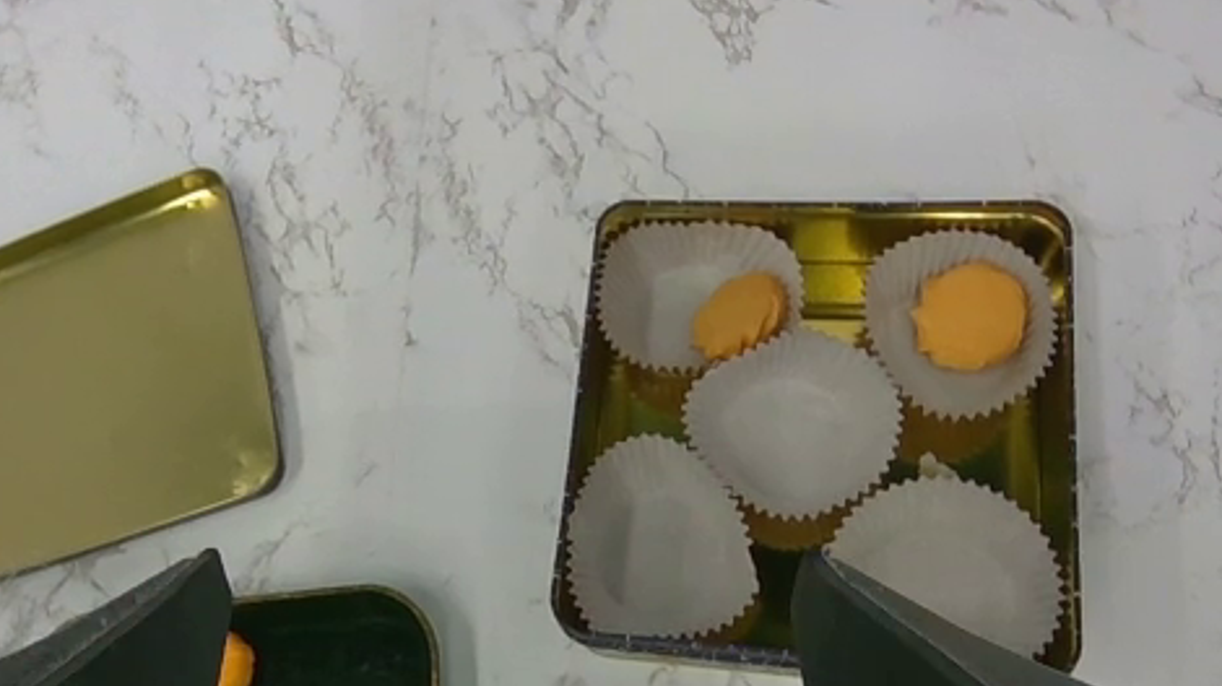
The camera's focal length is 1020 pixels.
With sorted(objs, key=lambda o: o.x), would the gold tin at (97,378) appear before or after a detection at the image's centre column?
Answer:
Before.
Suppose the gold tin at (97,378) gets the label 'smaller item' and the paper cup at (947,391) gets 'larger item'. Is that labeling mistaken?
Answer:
Yes.
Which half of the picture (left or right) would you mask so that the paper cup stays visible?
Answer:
Left.
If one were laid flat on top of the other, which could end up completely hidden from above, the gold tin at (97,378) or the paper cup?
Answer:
The paper cup.
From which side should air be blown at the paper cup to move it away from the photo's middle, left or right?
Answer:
Left.
